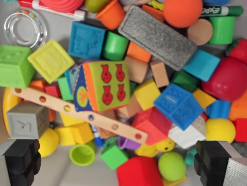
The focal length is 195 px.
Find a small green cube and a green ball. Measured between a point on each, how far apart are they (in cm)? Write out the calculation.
Small green cube: pixel (114, 156), depth ≈ 43.5 cm
Green ball: pixel (172, 166), depth ≈ 42.3 cm
Gap in the image plane ≈ 12.6 cm
Depth gap = 43.5 − 42.3 = 1.2 cm
Distance = √(gap in the image plane² + depth gap²) = √(12.6² + 1.2²) = 12.7 cm
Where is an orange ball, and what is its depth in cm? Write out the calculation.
Position in the image: (183, 12)
Edge pixels: (163, 13), (200, 13)
Span in the image = 200 − 163 = 37 px
Physical span ≈ 5.6 cm
Distance = focal length × physical span ÷ span in the image = 195 × 5.6 ÷ 37 = 29.5 cm
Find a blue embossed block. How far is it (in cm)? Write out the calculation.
Position in the image: (178, 104)
Edge pixels: (163, 90), (194, 120)
Span in the image = √((194 − 163)² + (120 − 90)²) = 43 px
Physical span ≈ 7.6 cm
Distance = focal length × physical span ÷ span in the image = 195 × 7.6 ÷ 43 = 34.5 cm
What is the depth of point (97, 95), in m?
0.30
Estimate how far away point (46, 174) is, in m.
0.42
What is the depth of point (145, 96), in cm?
37.5
